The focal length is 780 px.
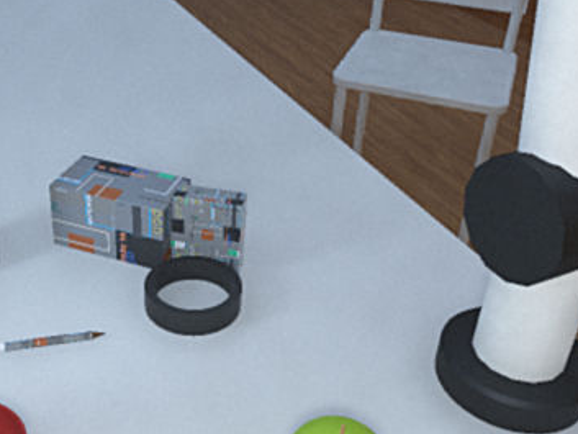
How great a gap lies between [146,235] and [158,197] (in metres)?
0.04

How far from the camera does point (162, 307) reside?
0.71 meters

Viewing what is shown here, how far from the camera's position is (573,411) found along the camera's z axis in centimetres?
64.7

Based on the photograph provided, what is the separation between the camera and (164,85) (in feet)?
3.89

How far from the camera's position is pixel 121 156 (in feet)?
3.24

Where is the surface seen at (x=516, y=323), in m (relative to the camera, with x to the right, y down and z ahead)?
(0.177, 0.083, 0.631)

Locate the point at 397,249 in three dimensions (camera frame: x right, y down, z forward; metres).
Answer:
(0.116, 0.035, 0.862)

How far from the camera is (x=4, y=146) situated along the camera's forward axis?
3.232ft

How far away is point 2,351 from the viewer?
66.8 centimetres

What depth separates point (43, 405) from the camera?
2.052 feet

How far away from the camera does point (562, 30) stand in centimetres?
52.8

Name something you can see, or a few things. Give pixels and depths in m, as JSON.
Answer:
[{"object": "pencil", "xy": [46, 341], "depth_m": 0.679}]
